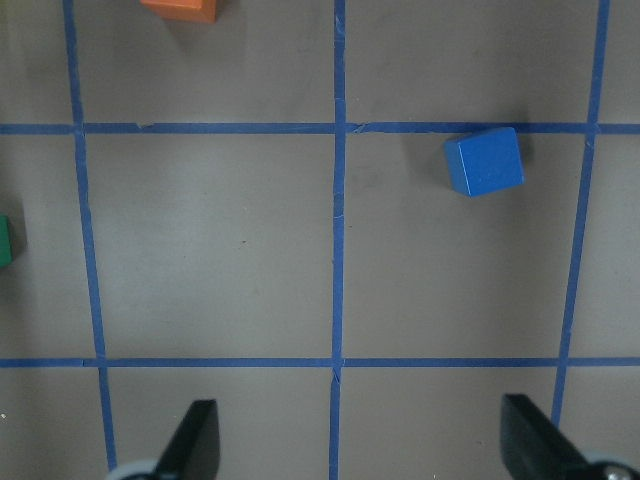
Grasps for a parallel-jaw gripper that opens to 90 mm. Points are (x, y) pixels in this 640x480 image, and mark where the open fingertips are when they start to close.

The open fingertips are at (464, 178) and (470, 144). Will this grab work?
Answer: No

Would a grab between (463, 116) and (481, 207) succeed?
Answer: Yes

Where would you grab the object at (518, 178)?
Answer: [[466, 117], [491, 203]]

